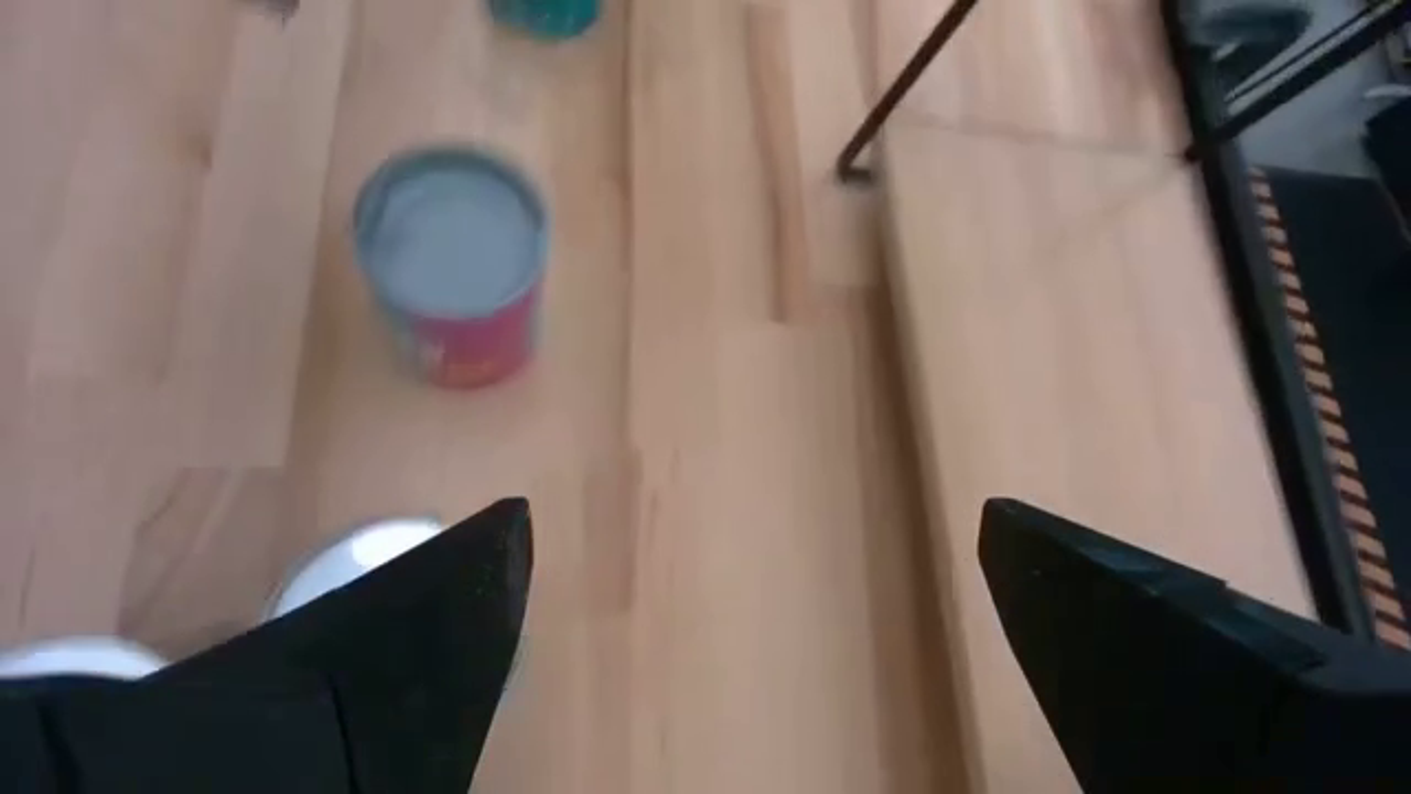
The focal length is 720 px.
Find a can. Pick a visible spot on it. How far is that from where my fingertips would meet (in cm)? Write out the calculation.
Where the fingertips would meet: pixel (769, 524), depth ≈ 10.9 cm
Can: pixel (448, 212), depth ≈ 25.2 cm
Ahead = object depth - fingertip depth = 25.2 - 10.9 = 14.3 cm
Right of the fingertips ≈ -9.9 cm
Down from the fingertips ≈ -8.6 cm
Distance = sqrt(ahead^2 + right^2 + down^2) = sqrt(14.3^2 + (-9.9)^2 + (-8.6)^2) = 19.4 cm
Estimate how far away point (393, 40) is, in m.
0.35
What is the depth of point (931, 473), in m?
0.31
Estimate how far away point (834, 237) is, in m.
0.39
